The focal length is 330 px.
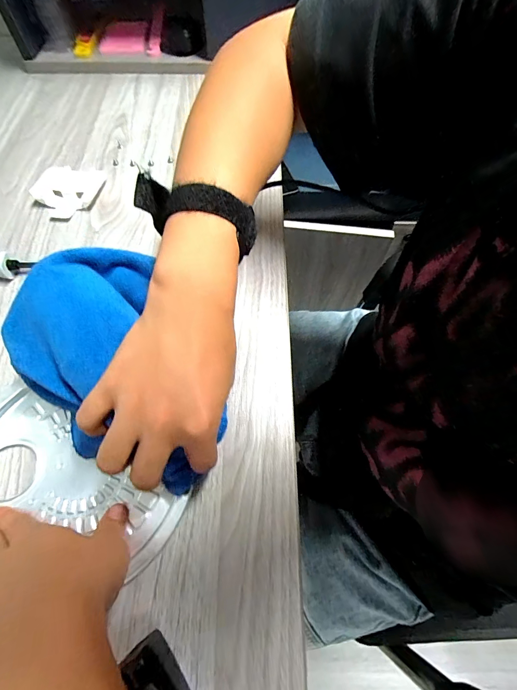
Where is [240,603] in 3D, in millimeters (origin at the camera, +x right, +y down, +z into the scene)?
(-13, 181, 233)

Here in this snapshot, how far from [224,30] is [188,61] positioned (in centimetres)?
7.8

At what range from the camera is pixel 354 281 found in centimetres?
71.5

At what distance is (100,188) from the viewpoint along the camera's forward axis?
408mm

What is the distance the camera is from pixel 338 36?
0.22 metres

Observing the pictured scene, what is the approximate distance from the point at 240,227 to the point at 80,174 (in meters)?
0.32

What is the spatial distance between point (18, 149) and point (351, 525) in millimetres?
650

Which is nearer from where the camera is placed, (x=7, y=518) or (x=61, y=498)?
(x=7, y=518)

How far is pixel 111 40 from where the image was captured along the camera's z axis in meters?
0.53

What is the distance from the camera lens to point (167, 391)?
0.20 metres

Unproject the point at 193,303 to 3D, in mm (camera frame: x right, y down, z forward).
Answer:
(-40, -26, 203)

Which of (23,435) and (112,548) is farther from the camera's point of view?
(23,435)

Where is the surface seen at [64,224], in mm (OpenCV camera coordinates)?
(-228, -142, 389)

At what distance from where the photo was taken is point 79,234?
1.257 feet

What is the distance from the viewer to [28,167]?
1.444 ft

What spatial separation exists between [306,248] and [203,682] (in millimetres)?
608

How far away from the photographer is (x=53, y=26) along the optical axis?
0.53 meters

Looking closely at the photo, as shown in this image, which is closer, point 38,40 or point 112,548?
point 112,548

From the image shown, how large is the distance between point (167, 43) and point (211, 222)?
54.6cm

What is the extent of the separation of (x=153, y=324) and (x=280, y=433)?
0.474ft

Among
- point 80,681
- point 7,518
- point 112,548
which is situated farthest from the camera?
point 7,518

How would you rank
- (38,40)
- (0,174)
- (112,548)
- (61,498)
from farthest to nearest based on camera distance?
(38,40) > (0,174) > (61,498) > (112,548)

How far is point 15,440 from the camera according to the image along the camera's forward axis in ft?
0.91
